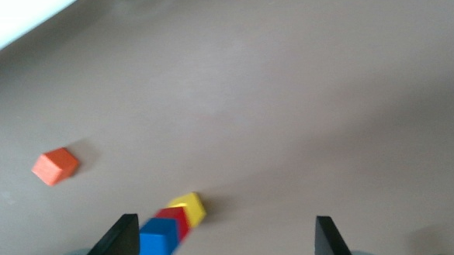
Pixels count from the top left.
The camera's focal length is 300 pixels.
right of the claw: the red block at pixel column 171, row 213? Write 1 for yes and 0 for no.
0

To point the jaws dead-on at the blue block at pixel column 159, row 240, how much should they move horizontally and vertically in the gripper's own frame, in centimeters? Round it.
left by 12 centimeters, then down by 15 centimeters

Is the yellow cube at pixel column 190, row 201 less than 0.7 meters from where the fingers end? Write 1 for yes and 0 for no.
1

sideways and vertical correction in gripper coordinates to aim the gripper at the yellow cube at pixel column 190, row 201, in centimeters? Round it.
left by 10 centimeters, then down by 15 centimeters

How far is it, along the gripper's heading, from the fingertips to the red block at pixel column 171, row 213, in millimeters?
about 327 millimeters

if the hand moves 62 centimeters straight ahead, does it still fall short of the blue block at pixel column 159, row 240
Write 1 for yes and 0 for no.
0

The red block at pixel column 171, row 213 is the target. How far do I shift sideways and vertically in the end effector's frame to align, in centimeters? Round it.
left by 12 centimeters, then down by 15 centimeters

